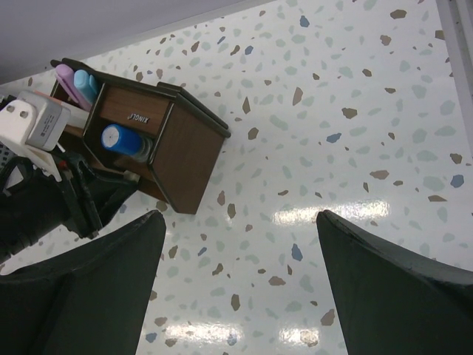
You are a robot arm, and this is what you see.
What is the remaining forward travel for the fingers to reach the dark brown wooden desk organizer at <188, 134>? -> about 17.7 cm
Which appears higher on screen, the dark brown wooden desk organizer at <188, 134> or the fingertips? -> the dark brown wooden desk organizer at <188, 134>
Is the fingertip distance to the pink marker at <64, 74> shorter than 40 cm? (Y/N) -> Y
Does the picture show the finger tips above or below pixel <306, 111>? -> below
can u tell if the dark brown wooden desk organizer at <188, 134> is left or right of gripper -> left
